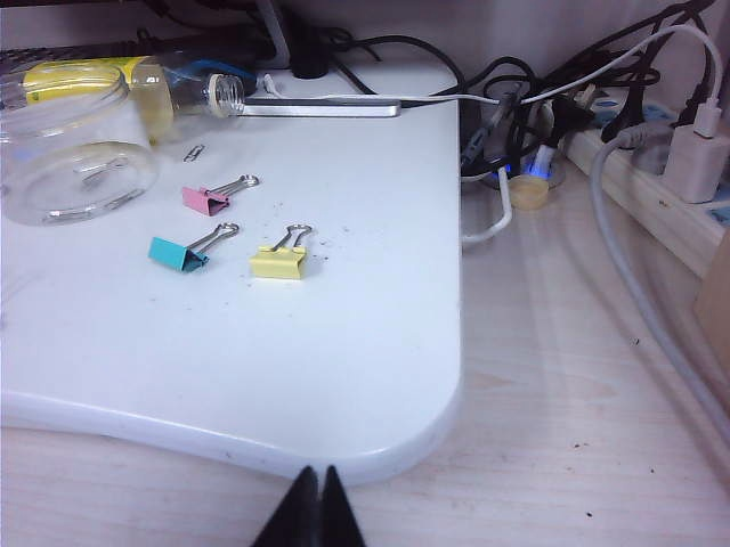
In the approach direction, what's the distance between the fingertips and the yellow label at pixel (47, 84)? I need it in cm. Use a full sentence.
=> Moving straight along its axis, the tool tip reaches the level of the yellow label at pixel (47, 84) after 32.4 cm.
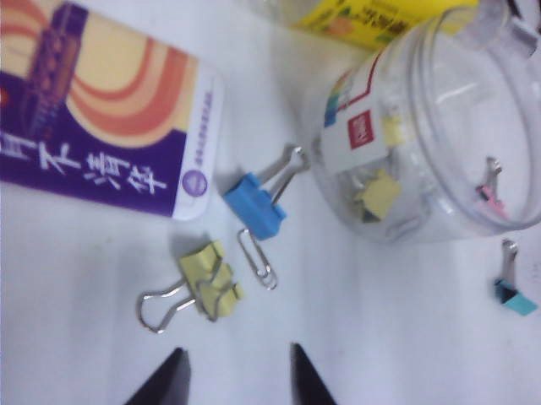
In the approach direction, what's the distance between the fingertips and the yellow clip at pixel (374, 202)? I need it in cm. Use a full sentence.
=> Moving straight along its axis, the tool tip reaches the level of the yellow clip at pixel (374, 202) after 8.7 cm.
